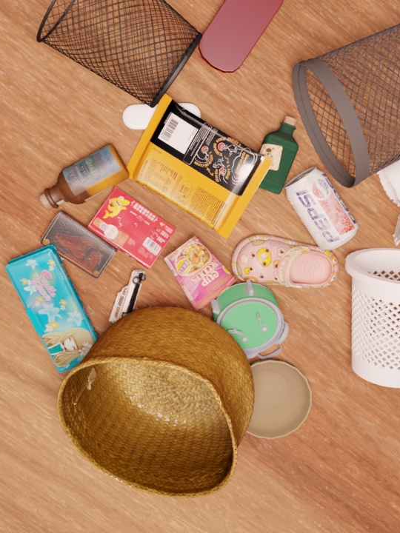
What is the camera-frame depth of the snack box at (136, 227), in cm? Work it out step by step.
Edge pixels: (101, 206), (163, 249)
True span across the view ≈ 13.4 cm
Span in pixels = √((163 - 101)² + (249 - 206)²) = 75 px
Focal length ≈ 680 px
Depth = focal length · true span / span in pixels = 680 · 13.4 / 75 = 121.5 cm
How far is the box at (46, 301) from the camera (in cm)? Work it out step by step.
Edge pixels: (28, 253), (80, 361)
True span across the view ≈ 21.6 cm
Span in pixels = √((80 - 28)² + (361 - 253)²) = 120 px
Depth = focal length · true span / span in pixels = 680 · 21.6 / 120 = 122.4 cm
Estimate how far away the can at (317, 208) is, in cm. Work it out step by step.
Edge pixels: (298, 174), (343, 244)
True span across the view ≈ 14.6 cm
Span in pixels = √((343 - 298)² + (244 - 174)²) = 83 px
Depth = focal length · true span / span in pixels = 680 · 14.6 / 83 = 119.6 cm
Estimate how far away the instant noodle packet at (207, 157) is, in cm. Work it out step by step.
Edge pixels: (143, 132), (250, 199)
True span across the view ≈ 21.9 cm
Span in pixels = √((250 - 143)² + (199 - 132)²) = 126 px
Depth = focal length · true span / span in pixels = 680 · 21.9 / 126 = 118.2 cm
